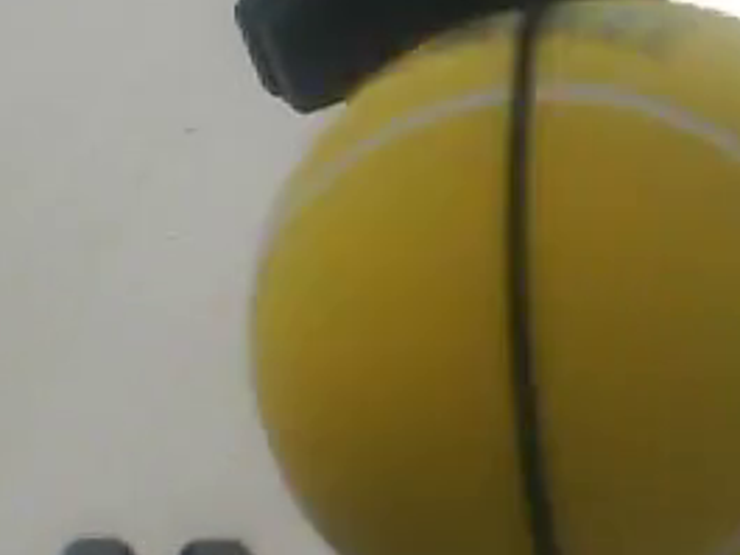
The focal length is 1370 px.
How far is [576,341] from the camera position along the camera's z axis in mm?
121

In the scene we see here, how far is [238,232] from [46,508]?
5.51 inches

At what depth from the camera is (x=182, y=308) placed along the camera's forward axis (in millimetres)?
441

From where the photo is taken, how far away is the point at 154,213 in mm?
493

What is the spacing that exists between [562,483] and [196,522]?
0.247 metres

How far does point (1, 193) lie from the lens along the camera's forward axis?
51.8 cm

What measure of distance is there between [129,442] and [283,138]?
0.175 m

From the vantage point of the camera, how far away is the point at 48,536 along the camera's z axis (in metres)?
0.359

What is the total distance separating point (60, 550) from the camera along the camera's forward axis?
1.161 ft

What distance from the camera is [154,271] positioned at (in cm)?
46.2

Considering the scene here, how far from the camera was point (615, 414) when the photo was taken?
0.400 feet

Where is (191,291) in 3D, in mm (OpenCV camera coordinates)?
(-58, 4, 448)

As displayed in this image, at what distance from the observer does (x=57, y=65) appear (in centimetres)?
61.0

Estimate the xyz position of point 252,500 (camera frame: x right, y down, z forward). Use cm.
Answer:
(-3.1, 5.9, 36.3)

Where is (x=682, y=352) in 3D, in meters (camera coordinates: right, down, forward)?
(0.026, 0.006, 0.121)
